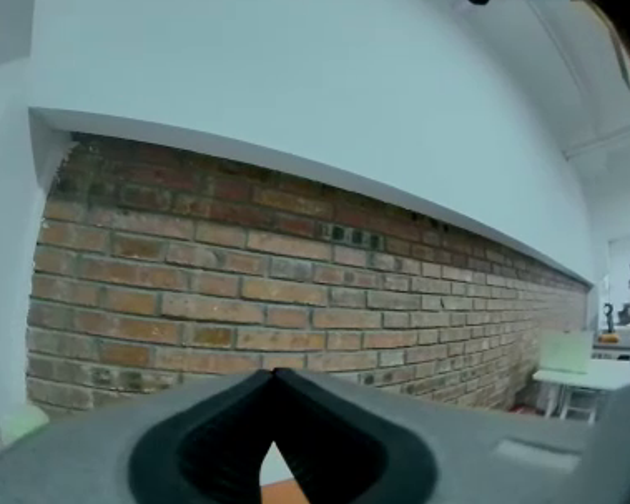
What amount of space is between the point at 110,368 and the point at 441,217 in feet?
3.369

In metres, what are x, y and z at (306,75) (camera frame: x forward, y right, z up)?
(0.550, -0.009, 0.436)

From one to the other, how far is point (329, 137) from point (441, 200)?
1.340 ft

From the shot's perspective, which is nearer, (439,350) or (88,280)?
(88,280)

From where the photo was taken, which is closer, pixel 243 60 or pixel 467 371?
pixel 243 60

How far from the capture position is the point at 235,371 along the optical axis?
1.742ft

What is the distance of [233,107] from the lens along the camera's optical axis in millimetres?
449

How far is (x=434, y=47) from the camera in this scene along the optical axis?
95.8cm

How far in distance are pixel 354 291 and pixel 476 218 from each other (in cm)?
53.1

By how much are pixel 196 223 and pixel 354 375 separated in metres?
0.593

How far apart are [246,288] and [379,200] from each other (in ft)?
1.660

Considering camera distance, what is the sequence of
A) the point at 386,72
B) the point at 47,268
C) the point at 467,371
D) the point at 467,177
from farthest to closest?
the point at 467,371 → the point at 467,177 → the point at 386,72 → the point at 47,268

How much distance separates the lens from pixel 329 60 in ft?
1.964

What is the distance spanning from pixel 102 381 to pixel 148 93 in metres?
0.606

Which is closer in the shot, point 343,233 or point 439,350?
point 343,233

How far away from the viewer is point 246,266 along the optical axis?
0.577m

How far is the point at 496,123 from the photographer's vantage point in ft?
3.718

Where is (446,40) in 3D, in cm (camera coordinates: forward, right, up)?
(106.2, 74.2, 111.3)

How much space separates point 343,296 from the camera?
69.7cm

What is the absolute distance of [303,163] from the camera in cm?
54.5

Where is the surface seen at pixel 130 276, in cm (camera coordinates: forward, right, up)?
(44.8, -39.0, -5.5)

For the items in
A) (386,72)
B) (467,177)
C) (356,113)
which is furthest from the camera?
(467,177)

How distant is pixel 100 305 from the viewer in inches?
16.09
